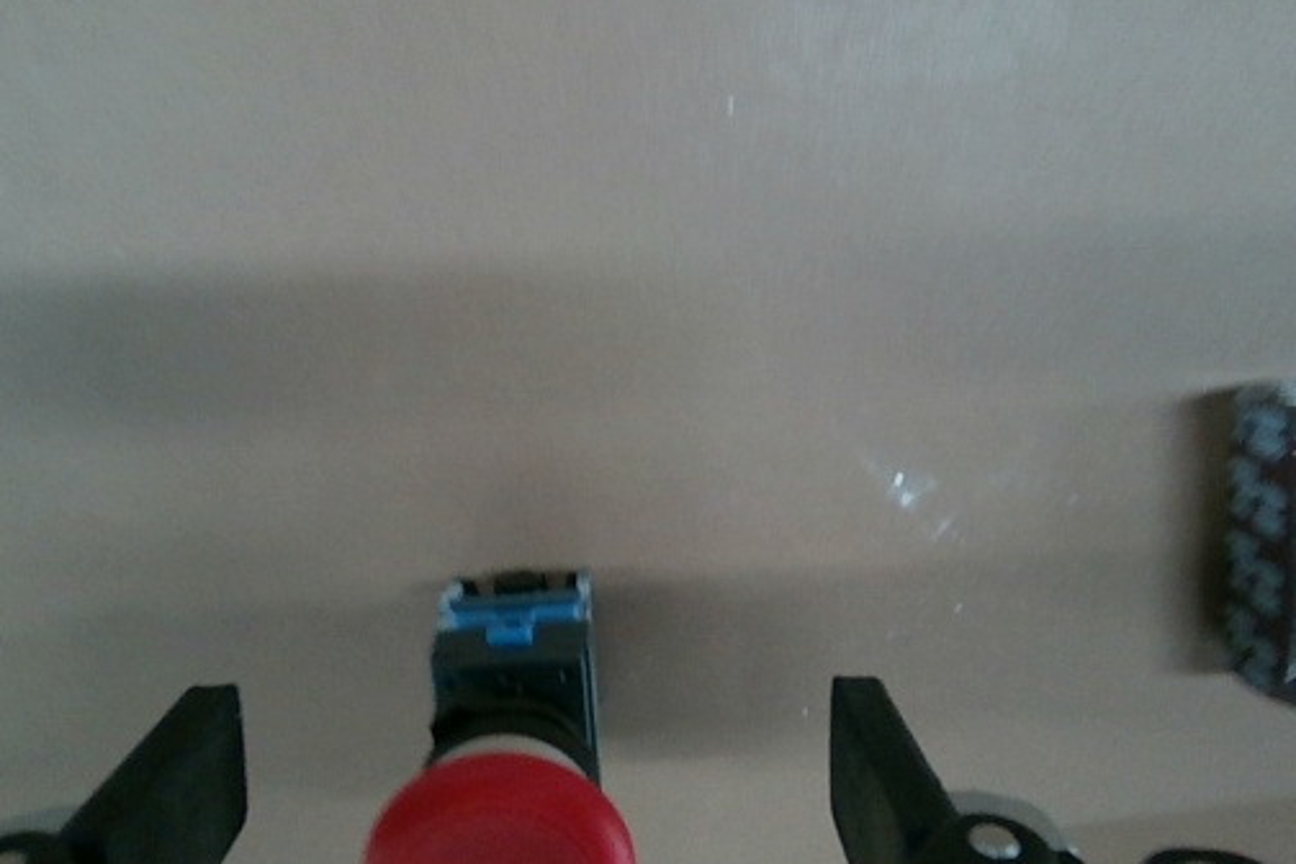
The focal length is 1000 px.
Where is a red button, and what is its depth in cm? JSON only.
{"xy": [497, 842], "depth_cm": 13.6}
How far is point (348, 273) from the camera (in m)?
0.200
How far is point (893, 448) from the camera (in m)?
0.209
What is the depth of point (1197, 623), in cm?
21.7
